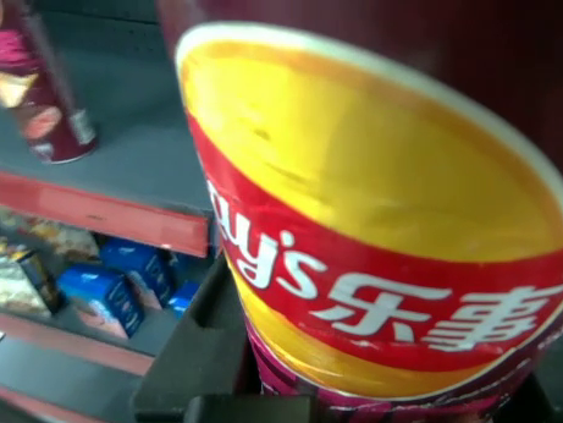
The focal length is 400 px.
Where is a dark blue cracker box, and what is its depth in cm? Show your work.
Pixel: (93, 286)
Endpoints: (79, 264), (129, 335)
Size in pixels = sqrt((129 - 79)^2 + (335 - 264)^2) = 87 px
Real size ≈ 15.4 cm
Depth = focal length * real size / size in pixels = 400 * 15.4 / 87 = 70.8 cm
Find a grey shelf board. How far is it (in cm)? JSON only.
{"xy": [142, 169], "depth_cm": 45.5}
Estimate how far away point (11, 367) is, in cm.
108.7
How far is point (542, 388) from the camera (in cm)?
7.3
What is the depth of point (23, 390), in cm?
105.1
